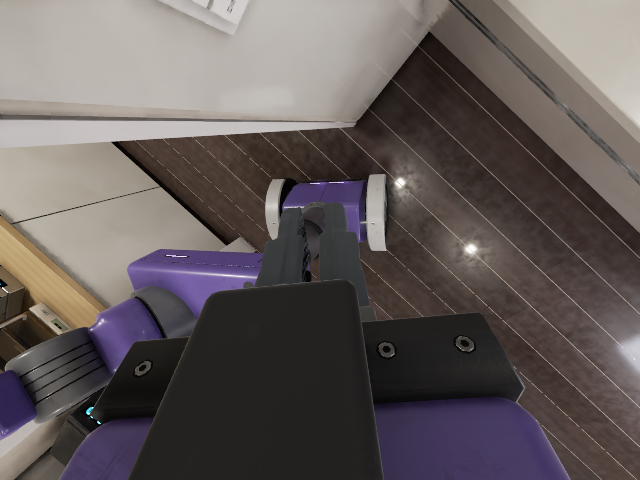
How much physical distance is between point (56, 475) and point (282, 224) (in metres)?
1.728

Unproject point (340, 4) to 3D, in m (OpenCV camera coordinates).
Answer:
(0.032, -0.365, 0.433)

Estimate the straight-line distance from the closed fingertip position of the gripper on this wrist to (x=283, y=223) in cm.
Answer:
2.6

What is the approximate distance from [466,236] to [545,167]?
423mm

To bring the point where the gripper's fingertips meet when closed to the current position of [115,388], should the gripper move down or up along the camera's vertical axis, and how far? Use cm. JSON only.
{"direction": "down", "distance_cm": 4.4}

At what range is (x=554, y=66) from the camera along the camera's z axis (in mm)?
526

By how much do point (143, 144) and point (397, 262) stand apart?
1.728 meters

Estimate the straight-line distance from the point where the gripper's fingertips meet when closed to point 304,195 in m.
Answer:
1.107

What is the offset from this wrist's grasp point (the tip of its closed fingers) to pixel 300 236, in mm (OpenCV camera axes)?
(-7, 6, -30)

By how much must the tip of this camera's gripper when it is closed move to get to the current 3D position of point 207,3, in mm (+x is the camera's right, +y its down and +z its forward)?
(-90, -186, 71)

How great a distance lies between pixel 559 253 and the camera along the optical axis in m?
1.296

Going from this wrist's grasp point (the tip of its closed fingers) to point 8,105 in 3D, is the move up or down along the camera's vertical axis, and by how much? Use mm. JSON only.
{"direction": "up", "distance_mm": 84}

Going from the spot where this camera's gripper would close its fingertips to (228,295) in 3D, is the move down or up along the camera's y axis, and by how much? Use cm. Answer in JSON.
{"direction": "down", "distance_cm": 1.9}

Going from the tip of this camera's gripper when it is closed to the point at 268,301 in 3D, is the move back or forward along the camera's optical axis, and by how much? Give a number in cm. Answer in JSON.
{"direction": "back", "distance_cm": 10.4}

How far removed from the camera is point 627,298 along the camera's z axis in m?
1.281

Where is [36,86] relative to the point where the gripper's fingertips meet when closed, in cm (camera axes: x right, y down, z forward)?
(-19.2, -9.8, 3.4)

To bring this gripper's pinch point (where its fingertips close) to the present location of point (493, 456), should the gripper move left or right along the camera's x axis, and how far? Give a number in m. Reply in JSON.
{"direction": "right", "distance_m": 0.031}

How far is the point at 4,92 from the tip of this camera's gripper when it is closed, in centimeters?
22.1

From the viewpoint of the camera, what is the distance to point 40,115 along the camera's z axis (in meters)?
0.211

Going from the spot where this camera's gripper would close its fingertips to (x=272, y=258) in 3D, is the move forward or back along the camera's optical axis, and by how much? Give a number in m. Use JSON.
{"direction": "back", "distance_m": 0.042}
